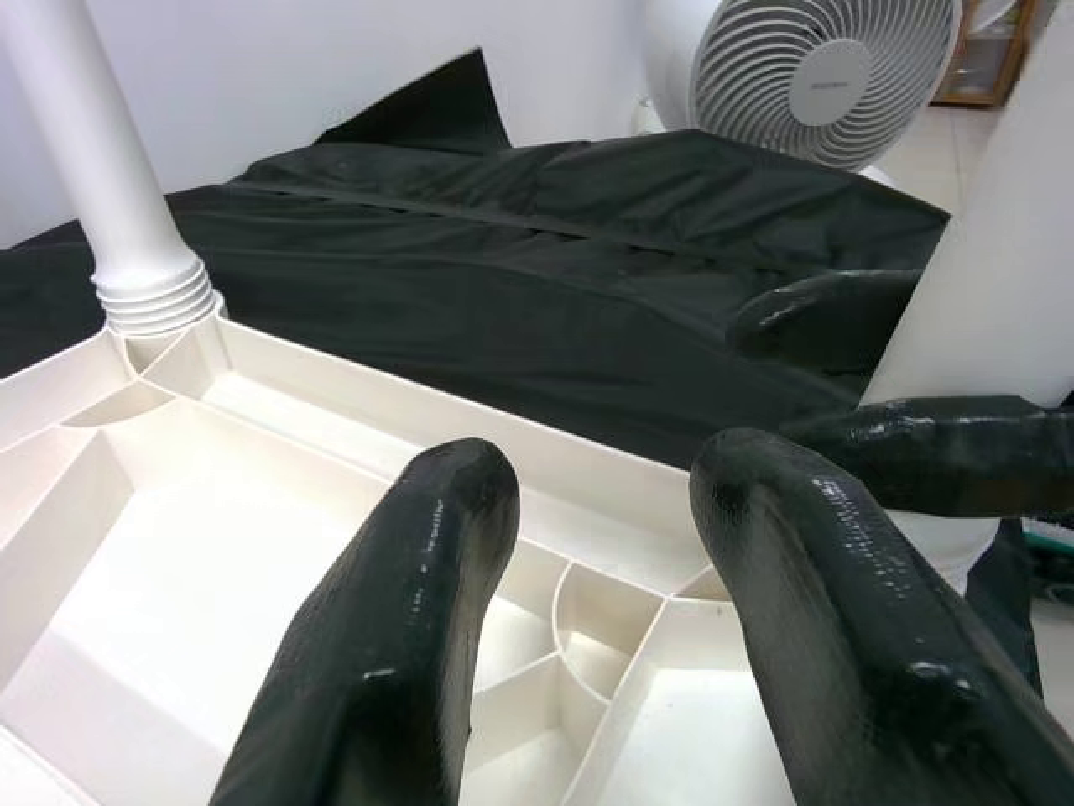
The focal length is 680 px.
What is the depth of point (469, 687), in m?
0.07
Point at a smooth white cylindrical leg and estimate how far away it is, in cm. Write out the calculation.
Pixel: (155, 289)
Endpoints: (60, 175), (142, 144)
Size in pixels = sqrt((142 - 60)^2 + (175 - 144)^2) = 88 px
Physical size: about 3.7 cm
Depth = focal length * physical size / size in pixels = 680 * 3.7 / 88 = 28.6 cm
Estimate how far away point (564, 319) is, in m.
0.37
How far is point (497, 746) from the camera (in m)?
0.19
